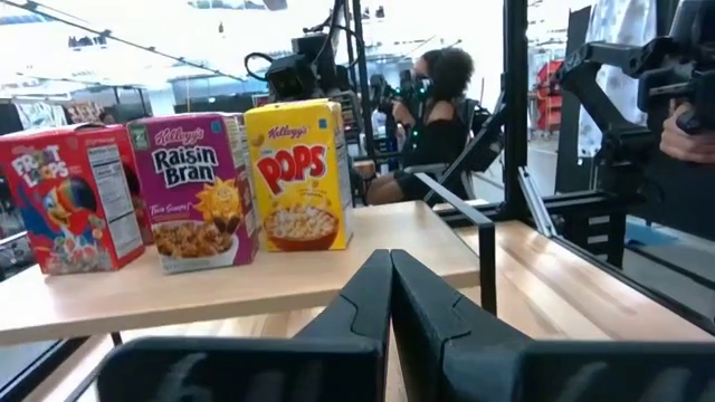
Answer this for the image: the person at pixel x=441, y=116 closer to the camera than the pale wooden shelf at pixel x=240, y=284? no
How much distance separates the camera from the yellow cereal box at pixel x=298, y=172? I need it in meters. 0.297 meters
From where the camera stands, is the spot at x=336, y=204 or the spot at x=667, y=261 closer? the spot at x=336, y=204
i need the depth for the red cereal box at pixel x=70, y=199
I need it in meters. 0.300 meters
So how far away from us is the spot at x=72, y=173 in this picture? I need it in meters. 0.295 meters
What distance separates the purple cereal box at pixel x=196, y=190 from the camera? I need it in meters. 0.282 meters
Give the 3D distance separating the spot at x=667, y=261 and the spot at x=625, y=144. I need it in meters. 1.999 meters
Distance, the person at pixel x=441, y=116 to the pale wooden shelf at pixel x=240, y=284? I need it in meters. 1.794 meters
